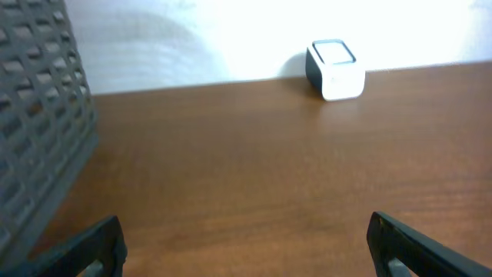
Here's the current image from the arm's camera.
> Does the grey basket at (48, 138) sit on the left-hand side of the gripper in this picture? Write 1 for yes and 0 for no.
1
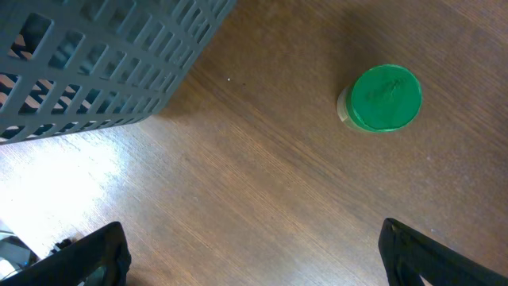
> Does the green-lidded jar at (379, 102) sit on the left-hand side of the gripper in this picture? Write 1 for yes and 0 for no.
0
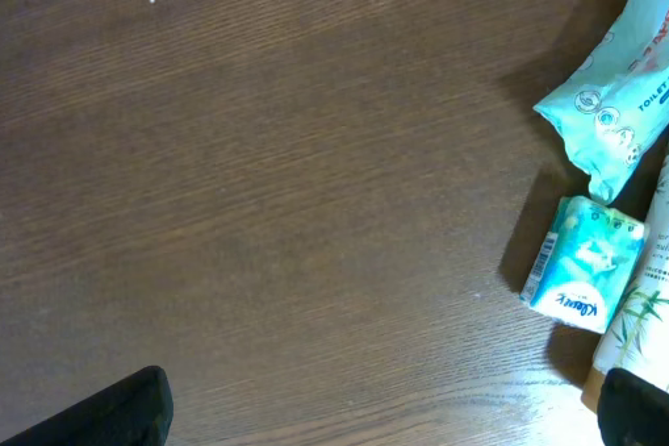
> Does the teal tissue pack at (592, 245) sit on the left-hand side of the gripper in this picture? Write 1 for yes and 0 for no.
0
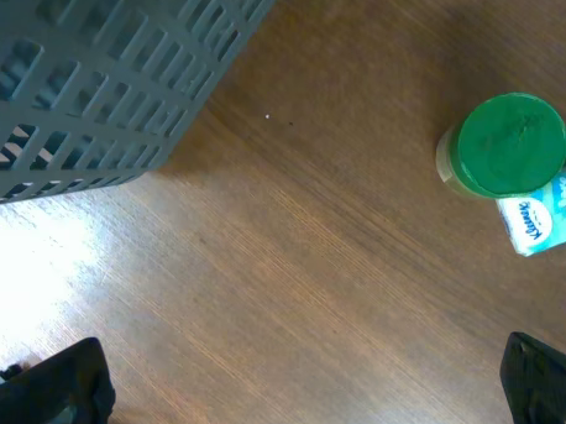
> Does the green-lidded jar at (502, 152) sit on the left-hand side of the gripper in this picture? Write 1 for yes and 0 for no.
0
